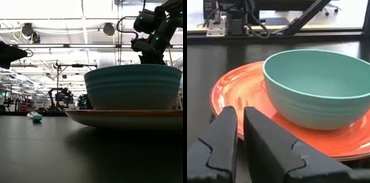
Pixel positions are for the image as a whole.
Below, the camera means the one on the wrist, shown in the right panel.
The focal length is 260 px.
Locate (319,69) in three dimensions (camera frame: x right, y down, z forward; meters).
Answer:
(0.060, -0.035, 0.418)

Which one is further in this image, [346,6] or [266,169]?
[346,6]

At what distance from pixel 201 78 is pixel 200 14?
3057mm

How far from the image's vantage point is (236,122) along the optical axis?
0.090 metres

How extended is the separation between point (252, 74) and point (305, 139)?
18.2cm

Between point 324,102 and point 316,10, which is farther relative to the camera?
point 316,10

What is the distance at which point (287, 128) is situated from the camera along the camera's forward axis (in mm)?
347

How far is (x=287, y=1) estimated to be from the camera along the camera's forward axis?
983 millimetres

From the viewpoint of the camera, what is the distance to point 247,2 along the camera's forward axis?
0.661 metres

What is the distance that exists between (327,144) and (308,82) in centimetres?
12.5

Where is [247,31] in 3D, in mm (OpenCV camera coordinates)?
(-86, -168, 707)

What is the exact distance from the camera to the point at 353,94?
1.275 ft

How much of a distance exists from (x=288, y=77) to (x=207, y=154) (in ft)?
1.149

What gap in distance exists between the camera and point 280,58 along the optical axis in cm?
40.2

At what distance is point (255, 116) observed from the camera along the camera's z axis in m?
0.095

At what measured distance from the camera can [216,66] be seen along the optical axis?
53.5 centimetres

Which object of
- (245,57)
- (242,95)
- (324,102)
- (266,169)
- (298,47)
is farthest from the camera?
(298,47)

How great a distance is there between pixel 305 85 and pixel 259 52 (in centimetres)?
23.4

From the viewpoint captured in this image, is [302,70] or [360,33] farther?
[360,33]

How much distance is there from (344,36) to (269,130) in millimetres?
687

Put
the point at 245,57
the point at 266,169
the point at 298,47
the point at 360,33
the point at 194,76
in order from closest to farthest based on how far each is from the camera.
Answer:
the point at 266,169, the point at 194,76, the point at 245,57, the point at 298,47, the point at 360,33

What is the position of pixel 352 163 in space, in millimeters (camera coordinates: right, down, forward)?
(81, 81, 323)

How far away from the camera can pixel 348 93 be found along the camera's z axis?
1.303ft
